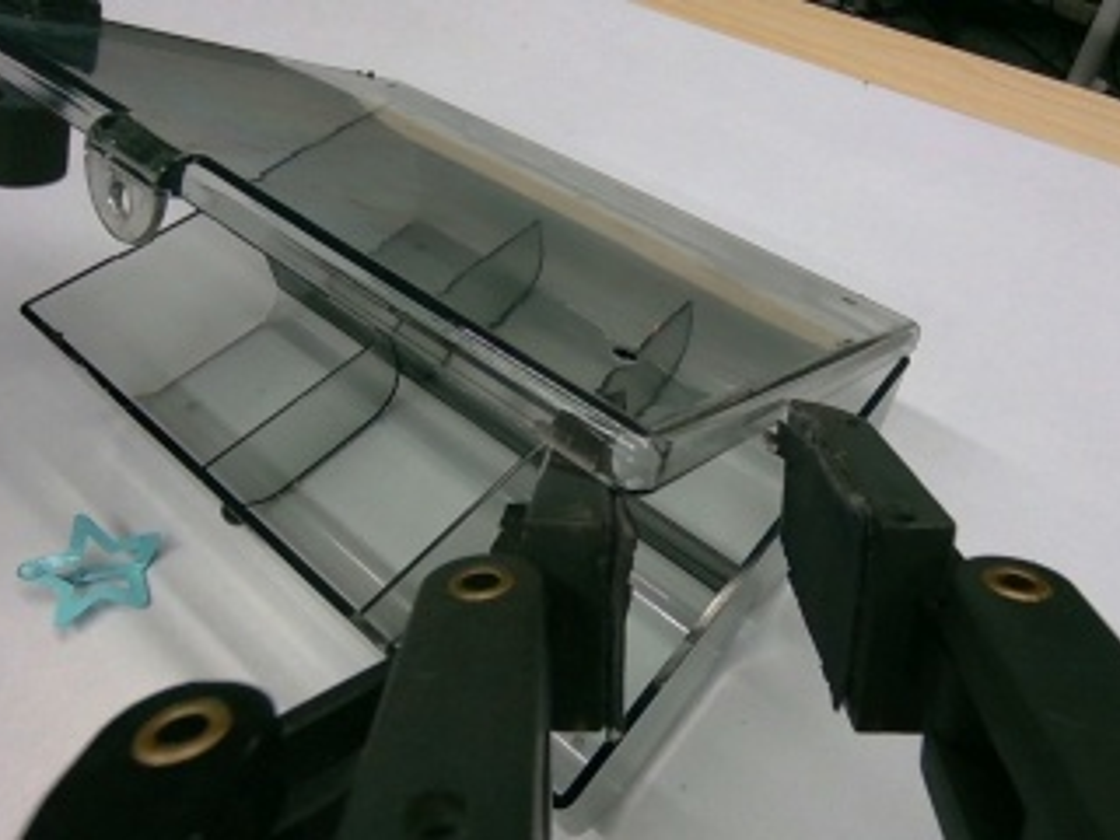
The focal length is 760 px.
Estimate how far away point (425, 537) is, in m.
0.20
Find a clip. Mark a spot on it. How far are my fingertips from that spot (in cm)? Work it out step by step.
Where the fingertips would meet: at (702, 463), depth ≈ 11.2 cm
Clip: at (92, 568), depth ≈ 19.0 cm
Ahead = object depth − fingertip depth = 19.0 − 11.2 = 7.8 cm
Right of the fingertips ≈ -14.7 cm
Down from the fingertips ≈ 3.1 cm
Total distance = √(ahead² + right² + down²) = √(7.8² + (-14.7)² + 3.1²) = 16.9 cm
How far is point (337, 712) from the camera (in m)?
0.06
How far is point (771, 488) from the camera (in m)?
0.20
